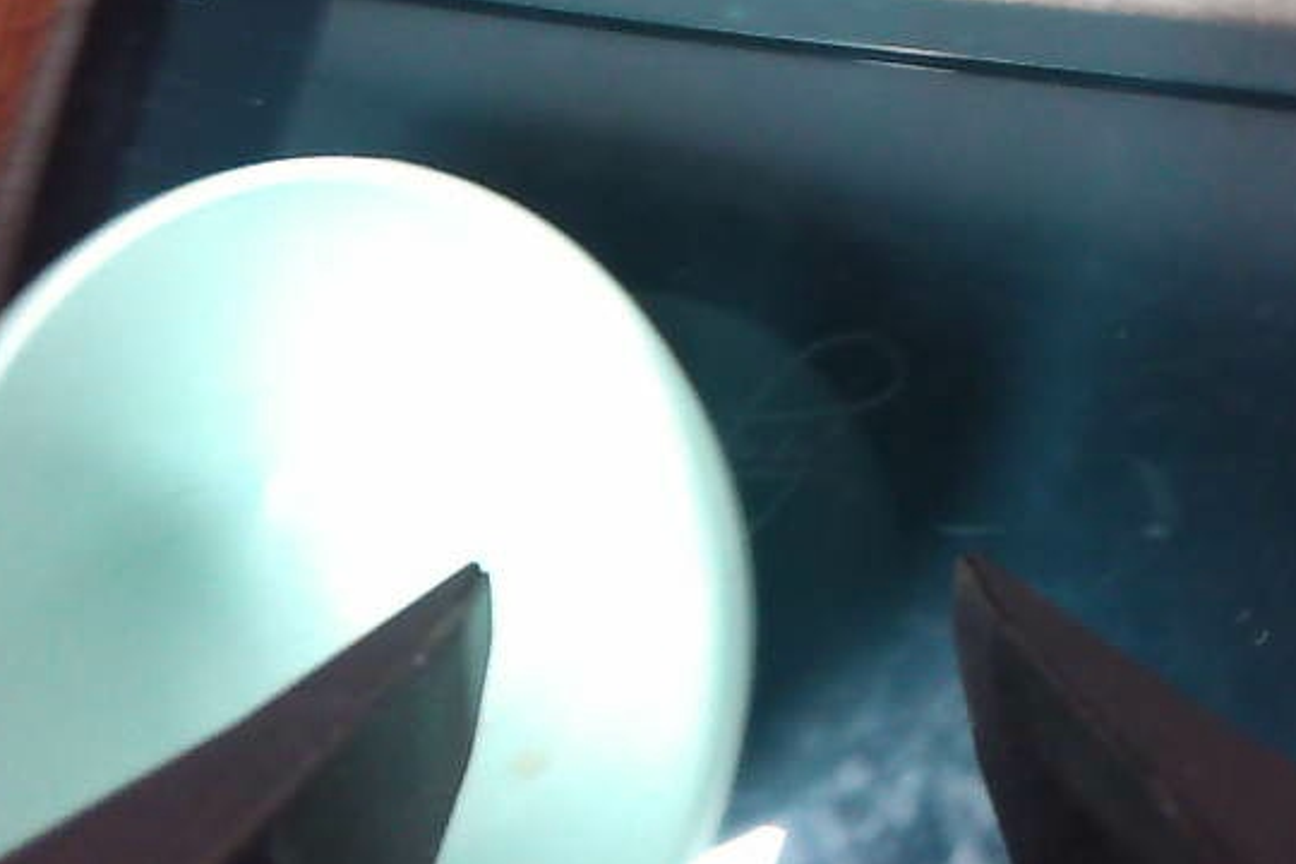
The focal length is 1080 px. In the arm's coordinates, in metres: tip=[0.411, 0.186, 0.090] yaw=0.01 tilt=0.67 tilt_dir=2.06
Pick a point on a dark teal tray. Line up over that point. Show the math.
Dark teal tray: at (1086, 301)
Spot straight below the gripper: (831, 589)
Offset right in the picture ≈ 0.040 m
Offset up in the picture ≈ 0.044 m
Picture right, in the arm's axes = (cos(yaw), sin(yaw)) = (cos(0.01), sin(0.01)) = (1.000, 0.010)
Picture up, in the arm's axes = (-sin(yaw), cos(yaw)) = (-0.010, 1.000)
Move = offset right · picture right + offset up · picture up = 0.040 · (1.000, 0.010) + 0.044 · (-0.010, 1.000) = (0.040, 0.044) m
Target = tip + move = (0.411, 0.186) + (0.040, 0.044) = (0.451, 0.230) m
Distance to move = √(0.040² + 0.044²) = 0.059 m
Lined up already (within 0.02 m)? 0.059 ≥ 0.02, so no
